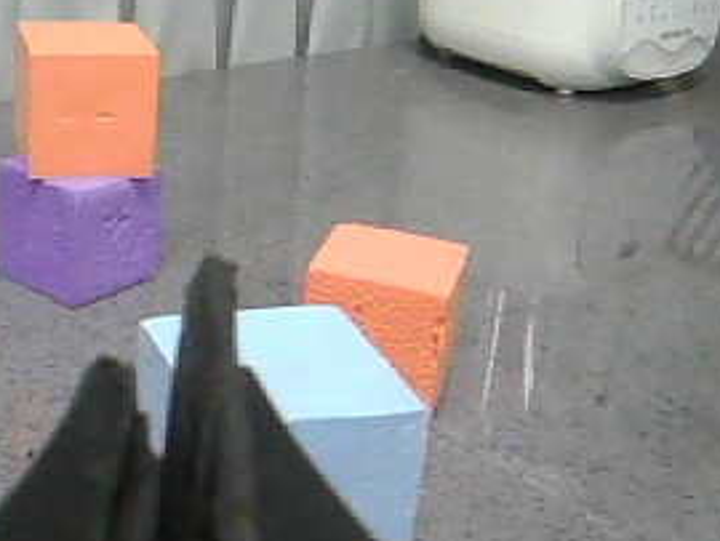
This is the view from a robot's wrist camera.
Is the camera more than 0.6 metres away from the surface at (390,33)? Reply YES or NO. YES
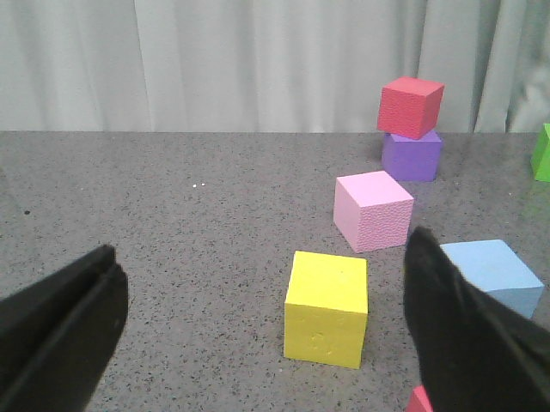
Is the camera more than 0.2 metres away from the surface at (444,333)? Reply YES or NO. NO
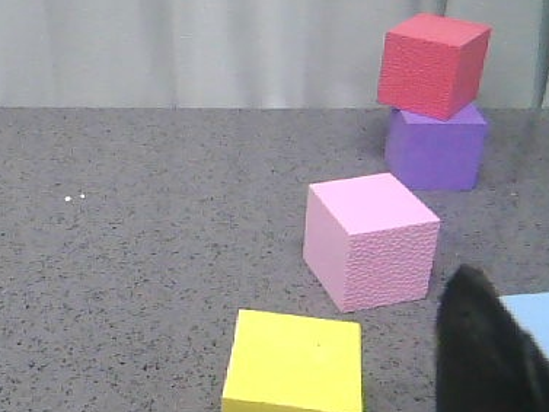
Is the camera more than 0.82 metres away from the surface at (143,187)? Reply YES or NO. NO
